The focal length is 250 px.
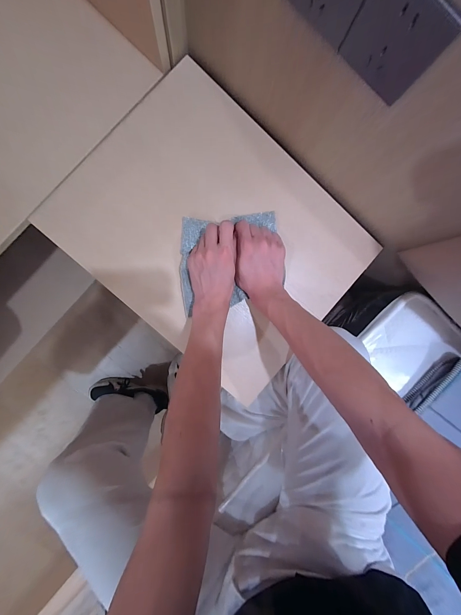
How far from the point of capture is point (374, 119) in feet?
1.047

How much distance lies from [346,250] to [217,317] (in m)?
0.288

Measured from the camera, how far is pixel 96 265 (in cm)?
43.4

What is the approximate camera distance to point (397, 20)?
0.231m

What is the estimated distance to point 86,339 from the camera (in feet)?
2.965

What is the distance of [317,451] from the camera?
0.431 metres

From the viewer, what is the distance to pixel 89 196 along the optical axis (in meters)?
0.442

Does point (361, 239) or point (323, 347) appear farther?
point (361, 239)

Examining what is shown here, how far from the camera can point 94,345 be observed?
0.911 meters

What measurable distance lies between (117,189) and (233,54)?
0.918 ft

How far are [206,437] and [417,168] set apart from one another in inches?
17.39

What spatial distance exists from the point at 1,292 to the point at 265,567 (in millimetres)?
1017

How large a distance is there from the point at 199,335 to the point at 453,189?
15.48 inches

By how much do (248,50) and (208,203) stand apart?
0.713ft

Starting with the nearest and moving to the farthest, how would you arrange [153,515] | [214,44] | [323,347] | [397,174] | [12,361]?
[153,515]
[323,347]
[397,174]
[214,44]
[12,361]

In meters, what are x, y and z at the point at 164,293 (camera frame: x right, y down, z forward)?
(-0.119, -0.025, 0.451)

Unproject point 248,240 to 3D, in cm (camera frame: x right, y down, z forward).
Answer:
(3.0, -11.0, 40.7)

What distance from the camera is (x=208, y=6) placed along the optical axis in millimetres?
353

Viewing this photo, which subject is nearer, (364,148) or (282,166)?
(364,148)

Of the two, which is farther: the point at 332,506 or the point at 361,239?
the point at 361,239

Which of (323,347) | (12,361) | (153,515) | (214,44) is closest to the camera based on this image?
(153,515)

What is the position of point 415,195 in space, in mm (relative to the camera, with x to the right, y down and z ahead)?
(274, -166, 371)

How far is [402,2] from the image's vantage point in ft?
0.722
